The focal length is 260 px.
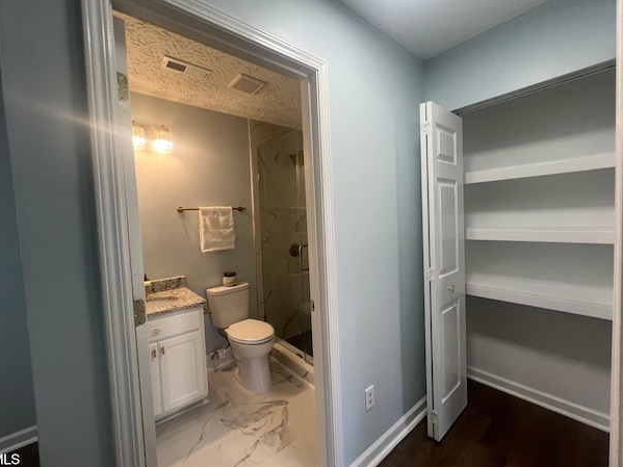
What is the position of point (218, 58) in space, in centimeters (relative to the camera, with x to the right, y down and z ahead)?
(-55, -104, 156)

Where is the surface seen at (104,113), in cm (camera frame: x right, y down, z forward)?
(-57, -33, 73)

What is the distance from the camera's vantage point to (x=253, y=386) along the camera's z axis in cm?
216

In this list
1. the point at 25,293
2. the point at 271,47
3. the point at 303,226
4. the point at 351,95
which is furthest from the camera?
the point at 303,226

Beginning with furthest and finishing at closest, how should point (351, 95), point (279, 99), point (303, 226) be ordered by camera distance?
point (303, 226) → point (279, 99) → point (351, 95)

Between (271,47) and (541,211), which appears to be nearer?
(271,47)

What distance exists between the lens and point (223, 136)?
257cm

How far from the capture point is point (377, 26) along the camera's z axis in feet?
4.73

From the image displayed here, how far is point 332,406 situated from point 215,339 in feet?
5.46

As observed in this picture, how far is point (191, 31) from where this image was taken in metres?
0.92

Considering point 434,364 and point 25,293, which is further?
point 434,364

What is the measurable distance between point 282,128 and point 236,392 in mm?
2500

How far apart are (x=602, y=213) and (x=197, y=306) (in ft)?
8.82

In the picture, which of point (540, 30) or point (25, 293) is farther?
point (540, 30)

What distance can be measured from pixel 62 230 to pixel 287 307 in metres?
2.34

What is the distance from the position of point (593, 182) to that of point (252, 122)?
2.74 metres

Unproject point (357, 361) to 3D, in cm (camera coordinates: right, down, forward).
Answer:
(24, 68, 140)

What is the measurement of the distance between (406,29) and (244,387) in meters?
2.77

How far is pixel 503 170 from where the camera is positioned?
5.46ft

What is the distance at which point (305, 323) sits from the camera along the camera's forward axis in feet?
8.53

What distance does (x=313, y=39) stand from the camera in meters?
1.18

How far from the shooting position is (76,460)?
73 cm

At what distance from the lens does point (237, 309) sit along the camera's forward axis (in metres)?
2.52
